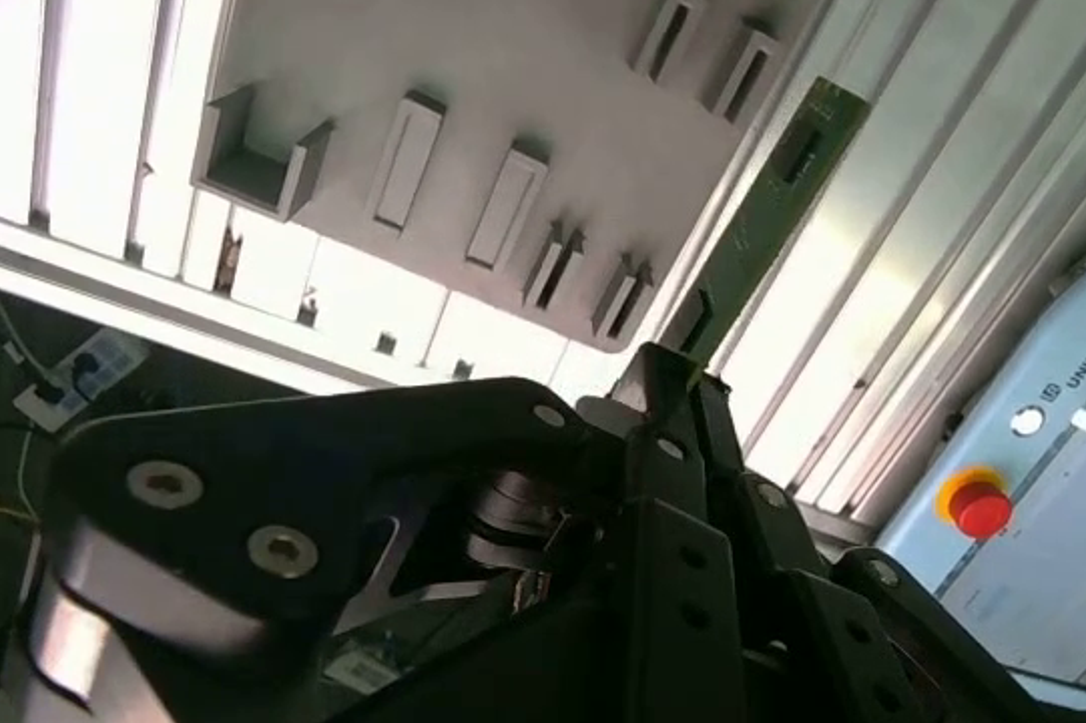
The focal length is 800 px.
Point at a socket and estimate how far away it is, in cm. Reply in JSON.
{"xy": [115, 350], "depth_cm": 123.3}
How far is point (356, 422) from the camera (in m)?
0.09
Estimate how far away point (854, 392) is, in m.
0.43
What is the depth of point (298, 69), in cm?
32.1
